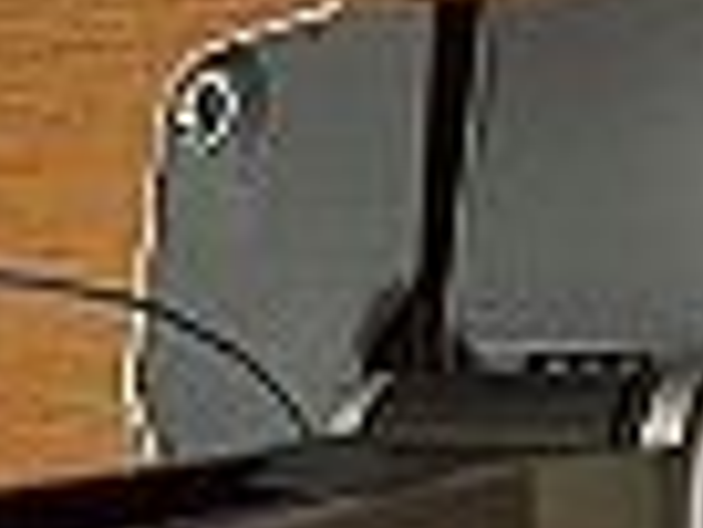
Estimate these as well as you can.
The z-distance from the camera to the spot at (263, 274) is 60 cm.
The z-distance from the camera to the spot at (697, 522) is 33 cm.
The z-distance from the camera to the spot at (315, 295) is 57 cm.
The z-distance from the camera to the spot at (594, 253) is 50 cm.
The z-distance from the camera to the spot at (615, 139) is 51 cm.
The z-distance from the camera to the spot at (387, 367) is 52 cm.
